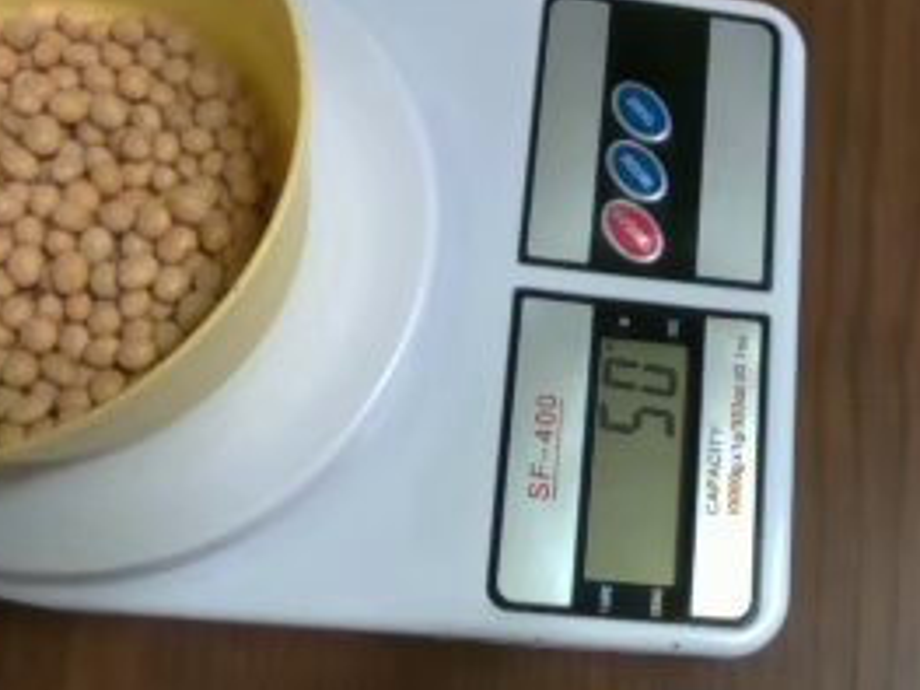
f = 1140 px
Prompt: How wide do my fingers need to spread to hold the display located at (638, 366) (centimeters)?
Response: 1.8 cm.

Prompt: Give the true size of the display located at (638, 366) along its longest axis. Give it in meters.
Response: 0.052 m.

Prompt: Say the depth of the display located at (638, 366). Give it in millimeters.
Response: 244 mm.

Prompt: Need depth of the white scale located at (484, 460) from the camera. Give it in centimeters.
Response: 23.5 cm.

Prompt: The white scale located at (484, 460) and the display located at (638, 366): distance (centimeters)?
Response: 3.9 cm.

